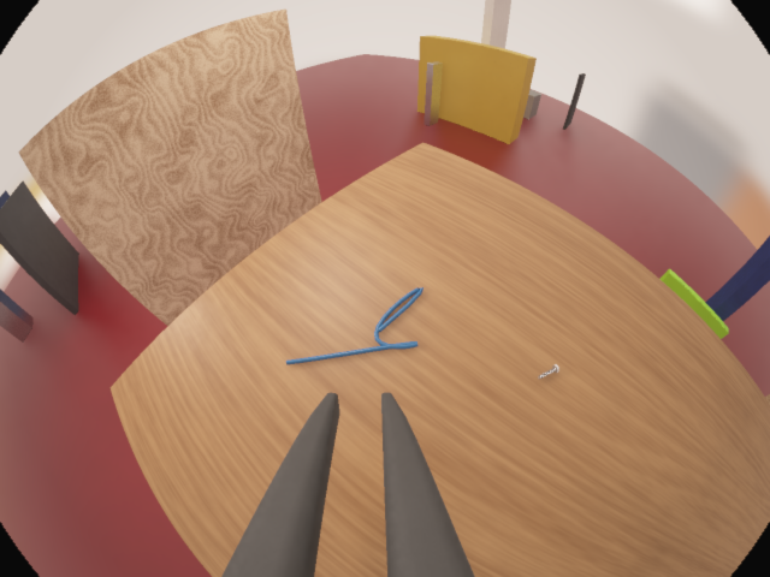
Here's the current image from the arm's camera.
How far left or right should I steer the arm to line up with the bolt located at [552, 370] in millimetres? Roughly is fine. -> 154 right
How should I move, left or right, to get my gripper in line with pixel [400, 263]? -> right
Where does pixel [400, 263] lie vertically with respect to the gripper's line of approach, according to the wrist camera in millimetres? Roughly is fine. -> 41 up
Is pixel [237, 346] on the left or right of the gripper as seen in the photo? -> left
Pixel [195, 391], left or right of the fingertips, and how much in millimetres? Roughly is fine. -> 154 left
